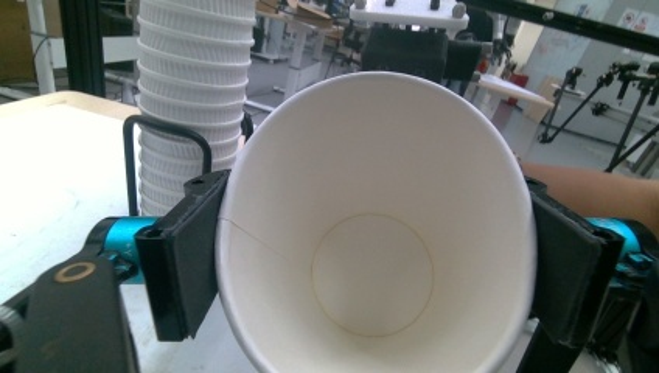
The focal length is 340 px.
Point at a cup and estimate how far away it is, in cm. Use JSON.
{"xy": [373, 193], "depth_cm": 10.6}
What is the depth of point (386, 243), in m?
0.11
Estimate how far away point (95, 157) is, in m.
0.41
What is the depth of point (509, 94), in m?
2.45
